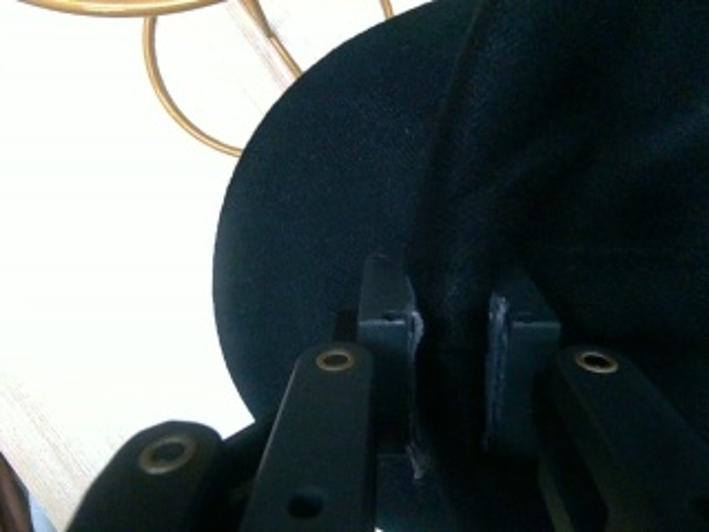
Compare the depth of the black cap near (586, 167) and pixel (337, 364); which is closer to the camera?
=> pixel (337, 364)
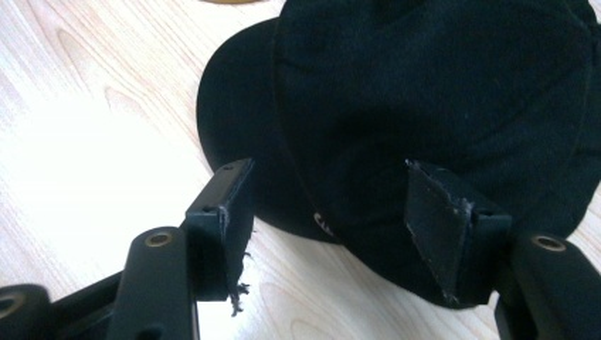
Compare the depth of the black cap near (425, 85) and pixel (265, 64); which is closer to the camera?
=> the black cap near (425, 85)
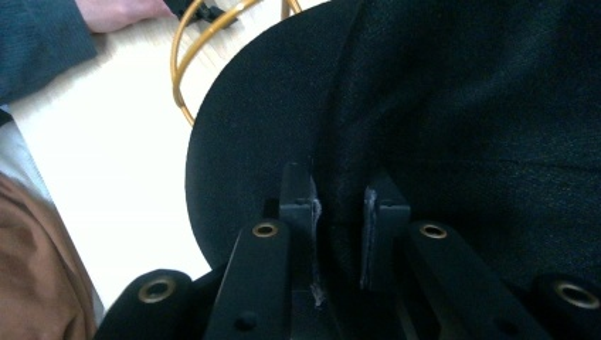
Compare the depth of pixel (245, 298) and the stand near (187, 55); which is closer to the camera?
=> pixel (245, 298)
